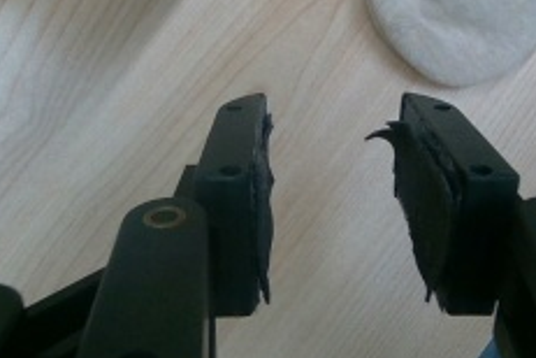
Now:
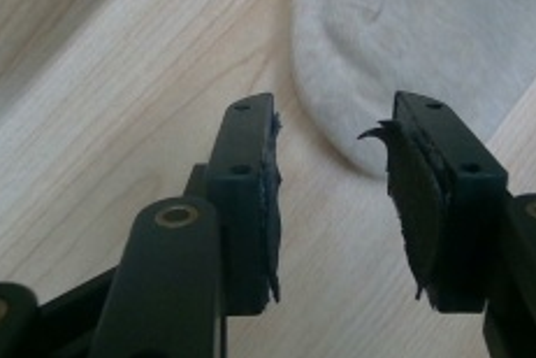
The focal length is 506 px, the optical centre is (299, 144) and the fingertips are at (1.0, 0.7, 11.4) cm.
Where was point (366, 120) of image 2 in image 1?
[430, 38]
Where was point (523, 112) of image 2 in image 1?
out of view
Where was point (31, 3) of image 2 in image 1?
out of view
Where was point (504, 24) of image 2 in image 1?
out of view
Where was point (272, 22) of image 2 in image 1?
out of view
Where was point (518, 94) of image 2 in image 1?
out of view
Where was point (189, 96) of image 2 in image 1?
[284, 24]
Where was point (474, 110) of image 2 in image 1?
[521, 24]
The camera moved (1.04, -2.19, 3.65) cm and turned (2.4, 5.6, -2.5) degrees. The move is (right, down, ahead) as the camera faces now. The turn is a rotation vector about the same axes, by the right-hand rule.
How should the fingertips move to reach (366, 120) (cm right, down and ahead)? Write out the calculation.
Same point in image 1: (430, 38)
Lens distortion: small
Without the rotation = (430, 38) rotated by (-2.4, -5.6, 2.5) degrees = (381, 66)
Parallax in y = 66 - 120 = -54 px
Pixels from centre = 66 - 144 = -78 px
Depth = (focal length * move down - pixels from centre * move ahead) / parallax = (506 * (-2.19) - (-78) * 3.65) / (-54) = (-1108.14 - (-284.7)) / (-54) = -823.44 / (-54) = 15.2 cm
Right of the camera = (x - centre x) * depth / focal length = (366 - 299) * 15.2 / 506 = 2.0 cm
Down from the camera = (y - centre y) * depth / focal length = (120 - 144) * 15.2 / 506 = -0.7 cm
From the fingertips = (right, down, depth) - fingertips = (2.0, -0.7, 15.2) - (1.0, 0.7, 11.4) = (1.0, -1.4, 3.8) cm
Is that point where the fingertips would close? no
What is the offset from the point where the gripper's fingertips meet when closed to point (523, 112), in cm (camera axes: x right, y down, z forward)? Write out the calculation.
Same point in image 1: out of view, so can't triangulate
Depth: about 16.6 cm
Right of the camera = (x - centre x) * depth / focal length = (523 - 299) * 16.6 / 506 = 7.3 cm
Down from the camera = (y - centre y) * depth / focal length = (112 - 144) * 16.6 / 506 = -1.0 cm
From the fingertips = (right, down, depth) - fingertips = (7.3, -1.0, 16.6) - (1.0, 0.7, 11.4) = (6.3, -1.7, 5.2) cm
Is that point where the fingertips would close? no
